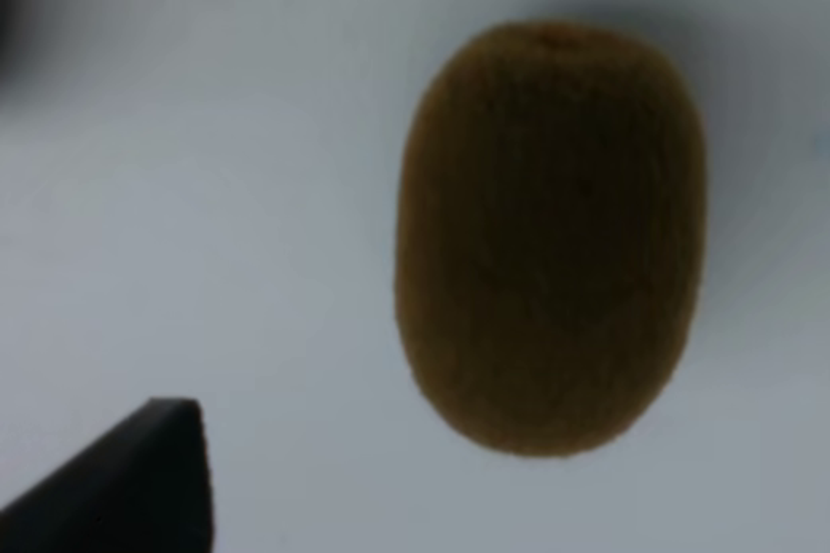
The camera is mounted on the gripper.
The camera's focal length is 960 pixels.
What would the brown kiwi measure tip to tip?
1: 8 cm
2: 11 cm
1
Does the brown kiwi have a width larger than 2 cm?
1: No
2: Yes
2
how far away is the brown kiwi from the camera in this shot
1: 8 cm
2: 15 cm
2
